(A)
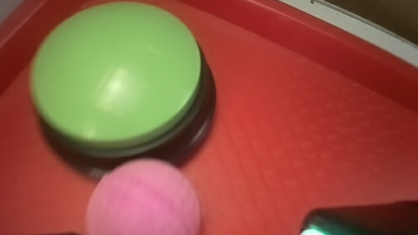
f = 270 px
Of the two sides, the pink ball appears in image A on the left.
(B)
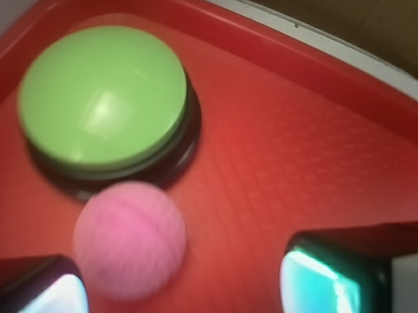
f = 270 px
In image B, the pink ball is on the left.
